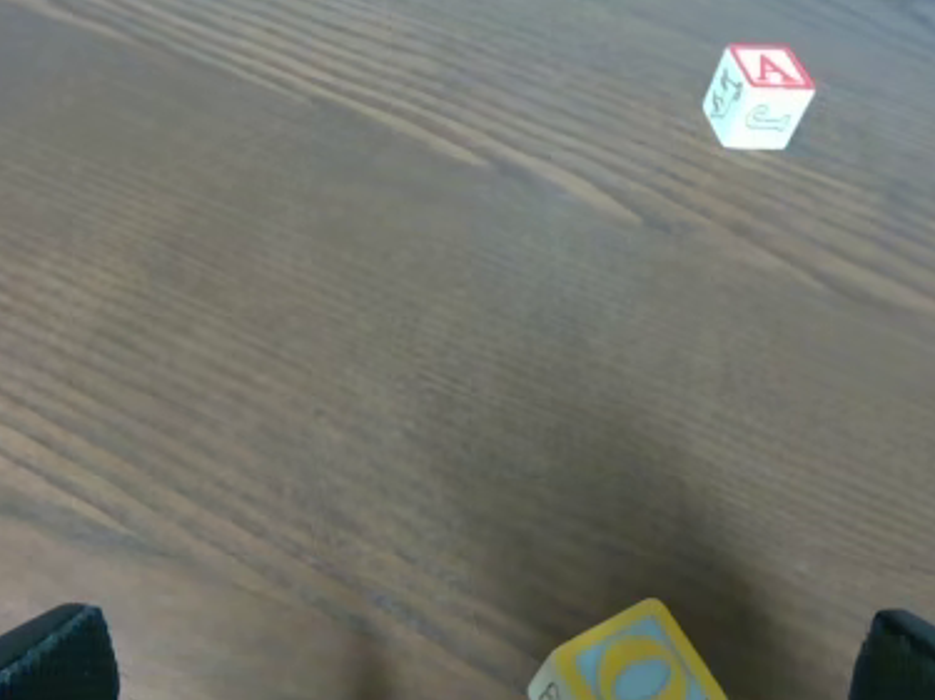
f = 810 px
| the cube seen at 624,691 horizontal side vs hand | right |
| tool tip to the cube seen at 624,691 along axis | 5 cm |
| Up/down (gripper camera) from the gripper axis to the cube seen at 624,691 | down |
